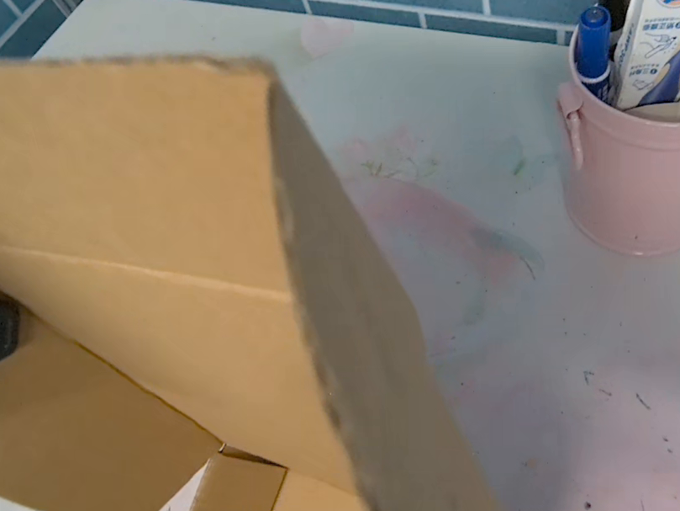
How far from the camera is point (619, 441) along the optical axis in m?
0.294

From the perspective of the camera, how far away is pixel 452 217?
0.393 meters

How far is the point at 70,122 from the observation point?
84 millimetres

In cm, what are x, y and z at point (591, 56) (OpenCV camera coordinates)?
(13.0, -9.5, 27.1)

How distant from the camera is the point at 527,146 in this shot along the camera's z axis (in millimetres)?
401

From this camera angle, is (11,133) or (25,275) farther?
(25,275)

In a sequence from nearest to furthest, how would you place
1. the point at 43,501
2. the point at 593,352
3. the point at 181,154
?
the point at 181,154, the point at 43,501, the point at 593,352

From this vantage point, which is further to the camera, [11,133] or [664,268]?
[664,268]

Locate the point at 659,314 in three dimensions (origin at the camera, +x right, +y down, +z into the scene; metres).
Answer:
(0.191, 0.033, 0.317)

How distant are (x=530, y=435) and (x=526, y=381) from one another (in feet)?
0.094

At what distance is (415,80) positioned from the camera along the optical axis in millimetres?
467

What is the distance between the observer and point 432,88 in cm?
45.6

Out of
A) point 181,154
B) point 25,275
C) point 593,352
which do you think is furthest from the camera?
point 593,352

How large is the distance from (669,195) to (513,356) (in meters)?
0.124

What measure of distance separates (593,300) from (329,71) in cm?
29.4

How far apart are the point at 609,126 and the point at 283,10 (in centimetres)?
41.7

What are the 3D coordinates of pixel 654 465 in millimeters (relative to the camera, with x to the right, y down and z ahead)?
(166, 103, 284)

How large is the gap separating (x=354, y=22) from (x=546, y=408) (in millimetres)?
369

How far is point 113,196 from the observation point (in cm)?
10.0

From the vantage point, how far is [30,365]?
0.204 metres

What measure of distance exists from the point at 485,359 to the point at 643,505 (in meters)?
0.108

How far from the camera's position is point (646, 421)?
29.4 centimetres
